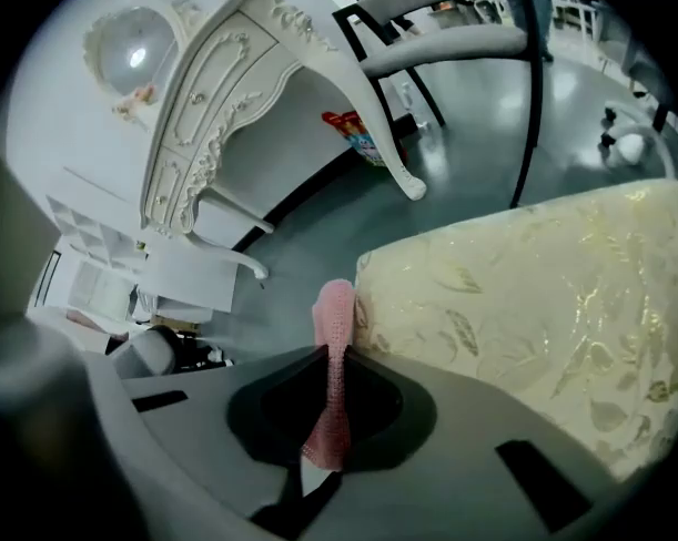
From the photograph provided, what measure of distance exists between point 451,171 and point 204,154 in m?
0.830

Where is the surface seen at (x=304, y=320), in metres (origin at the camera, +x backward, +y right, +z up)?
(-0.741, -0.158, -0.232)

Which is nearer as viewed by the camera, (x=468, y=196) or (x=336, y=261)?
(x=468, y=196)

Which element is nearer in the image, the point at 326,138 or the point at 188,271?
the point at 326,138

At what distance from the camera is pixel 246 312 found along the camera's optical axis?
1.085 metres

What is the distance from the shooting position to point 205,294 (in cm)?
114.9

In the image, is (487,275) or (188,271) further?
(188,271)

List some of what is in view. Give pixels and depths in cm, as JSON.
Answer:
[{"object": "pink cloth", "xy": [335, 322], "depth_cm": 10.4}, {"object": "white carved dressing table", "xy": [210, 131], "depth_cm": 28.7}]

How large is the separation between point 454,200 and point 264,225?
1.133m

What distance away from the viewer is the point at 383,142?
1.256ft

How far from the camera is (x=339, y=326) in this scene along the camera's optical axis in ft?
0.339

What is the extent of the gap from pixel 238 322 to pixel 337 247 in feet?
3.247

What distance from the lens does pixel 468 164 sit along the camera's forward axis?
1.505 ft

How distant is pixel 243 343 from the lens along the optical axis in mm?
1014

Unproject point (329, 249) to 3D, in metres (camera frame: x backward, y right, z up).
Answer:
(-0.769, -0.047, 0.096)

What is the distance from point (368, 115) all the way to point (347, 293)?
443 millimetres

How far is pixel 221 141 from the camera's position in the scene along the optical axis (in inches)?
12.64

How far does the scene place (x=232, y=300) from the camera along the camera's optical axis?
1307 mm
